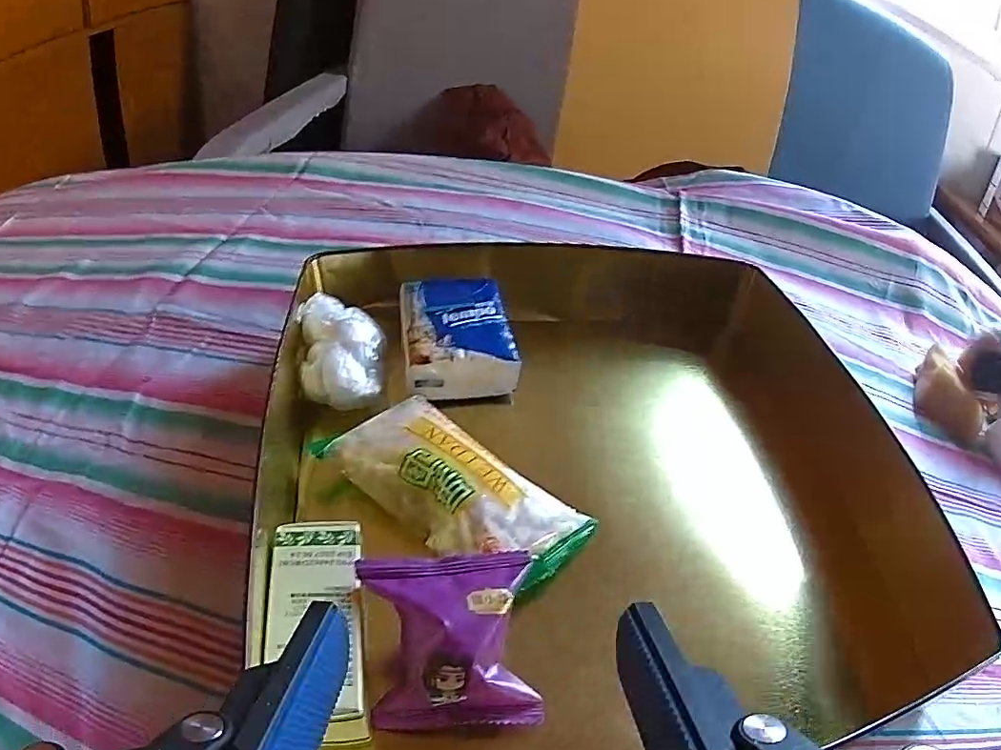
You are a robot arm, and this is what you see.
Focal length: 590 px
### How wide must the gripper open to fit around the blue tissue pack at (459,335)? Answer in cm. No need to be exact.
5 centimetres, roughly.

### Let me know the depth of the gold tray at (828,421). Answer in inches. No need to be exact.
It's roughly 11 inches from the lens.

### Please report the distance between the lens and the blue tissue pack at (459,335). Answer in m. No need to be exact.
0.28 metres, roughly.

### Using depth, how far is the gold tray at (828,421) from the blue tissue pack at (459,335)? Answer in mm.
Estimated: 201 millimetres.

